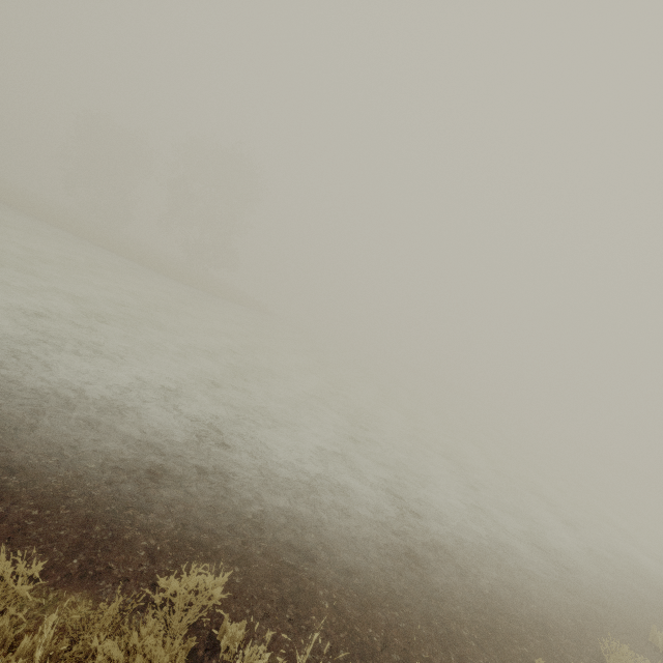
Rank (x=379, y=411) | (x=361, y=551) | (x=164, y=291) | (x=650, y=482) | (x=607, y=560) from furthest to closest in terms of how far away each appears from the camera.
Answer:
(x=650, y=482)
(x=164, y=291)
(x=379, y=411)
(x=607, y=560)
(x=361, y=551)

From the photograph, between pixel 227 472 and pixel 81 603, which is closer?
pixel 81 603

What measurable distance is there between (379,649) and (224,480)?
3.47 metres

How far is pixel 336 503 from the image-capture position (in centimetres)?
710

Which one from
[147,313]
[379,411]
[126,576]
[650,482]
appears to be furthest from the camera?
[650,482]

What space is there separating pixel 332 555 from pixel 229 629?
8.03 feet

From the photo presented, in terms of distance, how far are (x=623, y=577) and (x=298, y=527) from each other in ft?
39.1

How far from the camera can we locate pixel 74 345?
344 inches

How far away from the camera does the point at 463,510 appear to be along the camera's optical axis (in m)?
10.0

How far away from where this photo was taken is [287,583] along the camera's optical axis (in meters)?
4.55

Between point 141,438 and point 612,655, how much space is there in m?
9.43

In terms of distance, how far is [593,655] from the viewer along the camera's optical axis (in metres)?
6.10

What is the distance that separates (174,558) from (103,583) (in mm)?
807

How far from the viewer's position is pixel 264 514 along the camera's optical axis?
18.7 feet

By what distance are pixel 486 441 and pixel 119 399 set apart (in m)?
25.6

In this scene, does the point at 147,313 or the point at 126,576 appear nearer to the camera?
the point at 126,576

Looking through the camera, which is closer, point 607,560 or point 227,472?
point 227,472

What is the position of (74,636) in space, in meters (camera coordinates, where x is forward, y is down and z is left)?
(2.89, 2.66, 2.24)

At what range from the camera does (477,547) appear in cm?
810

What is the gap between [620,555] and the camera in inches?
501

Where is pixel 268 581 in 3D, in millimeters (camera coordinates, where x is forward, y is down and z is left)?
(4438, 3349, 839)

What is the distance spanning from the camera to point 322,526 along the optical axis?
6.12m
